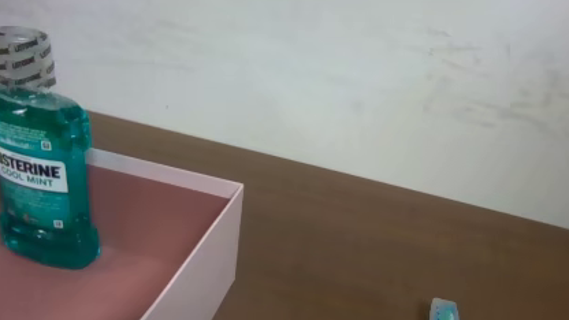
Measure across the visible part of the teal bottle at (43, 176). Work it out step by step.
True size ≈ 17.7 cm
Opposite edges: (14, 26), (61, 267)
Size in the image = √((61 − 14)² + (267 − 26)²) = 246 px
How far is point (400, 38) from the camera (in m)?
0.547
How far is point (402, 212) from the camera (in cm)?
56.9
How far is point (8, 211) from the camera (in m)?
0.337
